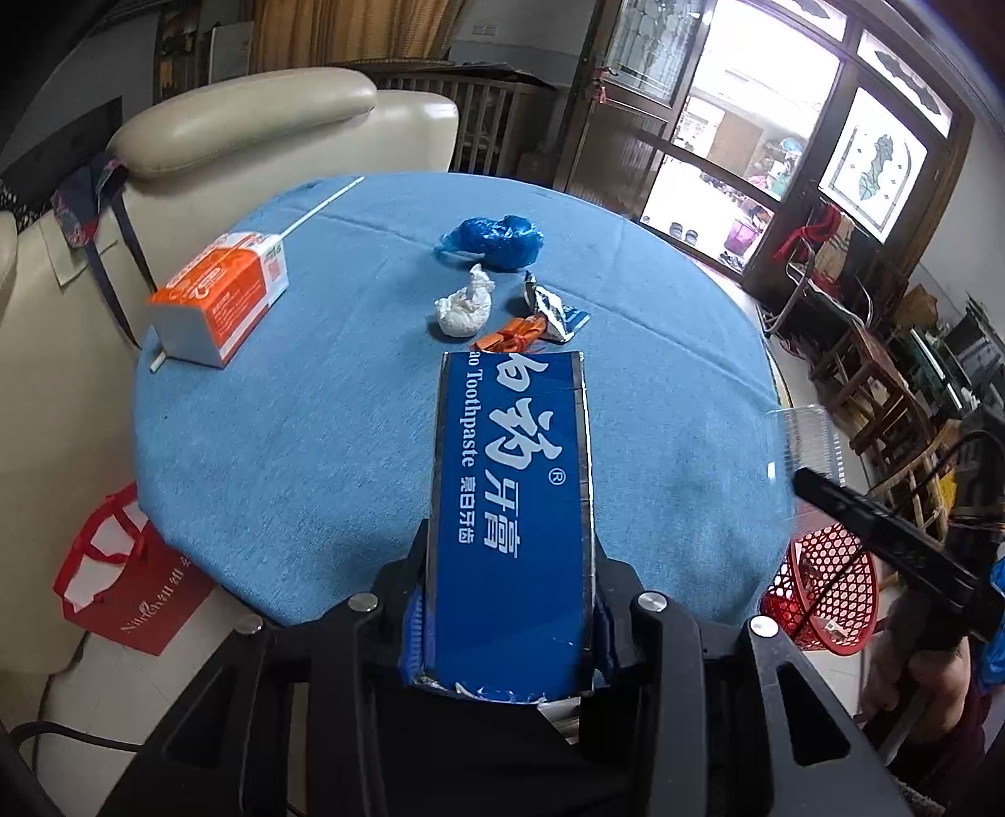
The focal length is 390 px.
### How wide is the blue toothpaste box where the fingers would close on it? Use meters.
0.037 meters

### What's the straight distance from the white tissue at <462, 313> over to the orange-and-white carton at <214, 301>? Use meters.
0.220 meters

